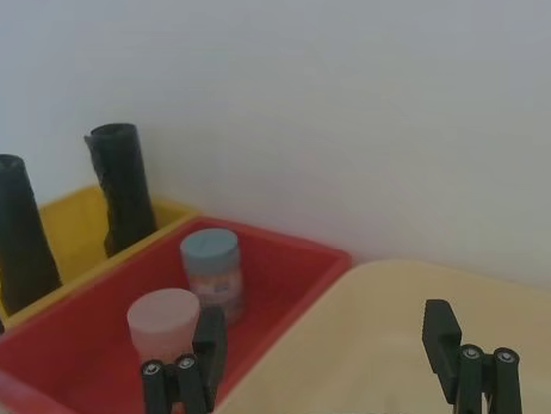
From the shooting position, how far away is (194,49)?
44.4cm

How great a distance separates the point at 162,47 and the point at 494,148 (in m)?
0.321

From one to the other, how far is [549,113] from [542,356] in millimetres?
170

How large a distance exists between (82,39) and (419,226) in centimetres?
41.1

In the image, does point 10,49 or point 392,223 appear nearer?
point 392,223

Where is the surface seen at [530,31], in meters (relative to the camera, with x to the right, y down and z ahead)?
(0.153, -0.106, 0.276)

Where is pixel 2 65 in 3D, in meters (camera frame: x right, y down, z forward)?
(-0.353, -0.184, 0.638)

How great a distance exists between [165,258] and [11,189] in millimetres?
138

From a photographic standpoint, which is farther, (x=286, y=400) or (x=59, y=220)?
(x=59, y=220)

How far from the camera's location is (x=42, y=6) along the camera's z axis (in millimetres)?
547

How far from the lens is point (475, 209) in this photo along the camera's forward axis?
0.336m

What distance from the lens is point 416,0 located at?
31.4 centimetres

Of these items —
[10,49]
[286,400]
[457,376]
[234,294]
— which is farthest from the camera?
[10,49]

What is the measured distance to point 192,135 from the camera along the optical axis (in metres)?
0.488

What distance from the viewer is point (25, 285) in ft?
1.355

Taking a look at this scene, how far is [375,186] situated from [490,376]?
0.256 m

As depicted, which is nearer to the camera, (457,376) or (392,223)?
(457,376)

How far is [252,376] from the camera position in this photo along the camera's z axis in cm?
26.7

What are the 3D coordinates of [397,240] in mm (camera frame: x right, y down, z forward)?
(102, 28, 387)

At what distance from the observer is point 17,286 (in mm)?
412

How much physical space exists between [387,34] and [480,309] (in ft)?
0.693

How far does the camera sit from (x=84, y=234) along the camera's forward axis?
1.796 feet

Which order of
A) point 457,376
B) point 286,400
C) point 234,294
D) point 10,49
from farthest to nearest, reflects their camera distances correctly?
point 10,49
point 234,294
point 286,400
point 457,376
